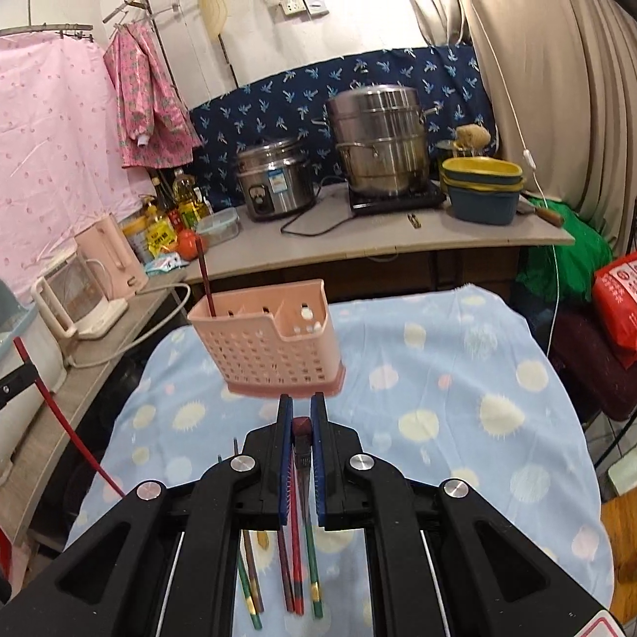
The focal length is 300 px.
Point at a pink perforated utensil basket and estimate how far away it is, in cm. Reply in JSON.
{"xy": [269, 339], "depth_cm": 37.2}
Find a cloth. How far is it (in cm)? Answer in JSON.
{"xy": [449, 390], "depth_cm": 35.6}
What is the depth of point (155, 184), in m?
0.996
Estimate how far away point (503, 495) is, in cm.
23.1
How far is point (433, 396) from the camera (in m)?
0.361
